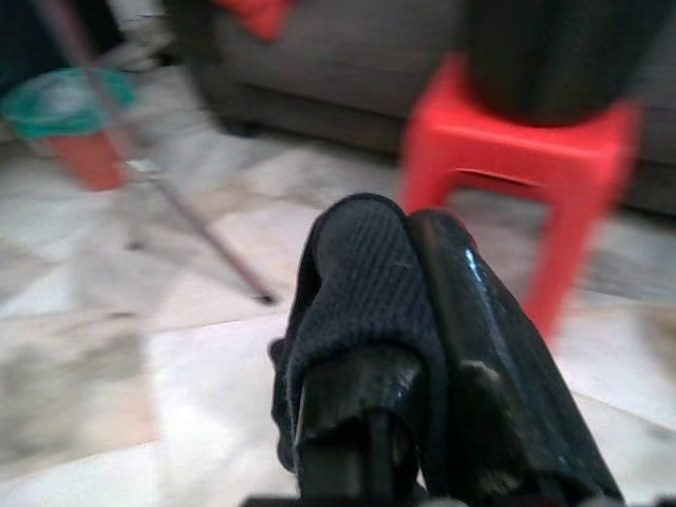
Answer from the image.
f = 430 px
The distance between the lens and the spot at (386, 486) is 71 mm.
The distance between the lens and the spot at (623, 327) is 830 mm.
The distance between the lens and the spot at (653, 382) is 775 mm.
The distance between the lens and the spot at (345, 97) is 968 mm.
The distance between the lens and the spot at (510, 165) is 536 mm.
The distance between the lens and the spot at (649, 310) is 843 mm.
